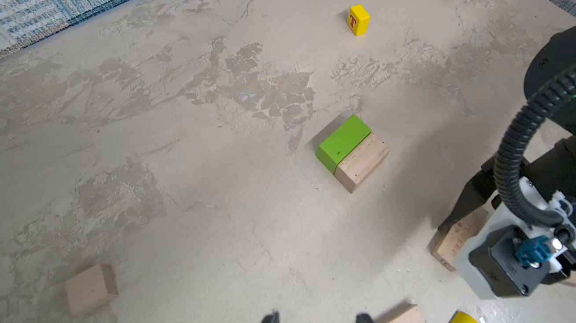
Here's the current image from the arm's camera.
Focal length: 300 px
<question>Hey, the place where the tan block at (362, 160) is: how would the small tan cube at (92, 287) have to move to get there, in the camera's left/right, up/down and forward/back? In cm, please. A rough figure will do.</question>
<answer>right: 25, up: 10 and forward: 7</answer>
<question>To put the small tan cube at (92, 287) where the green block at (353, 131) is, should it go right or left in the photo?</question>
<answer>right</answer>
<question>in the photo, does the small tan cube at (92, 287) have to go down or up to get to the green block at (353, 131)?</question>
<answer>up</answer>
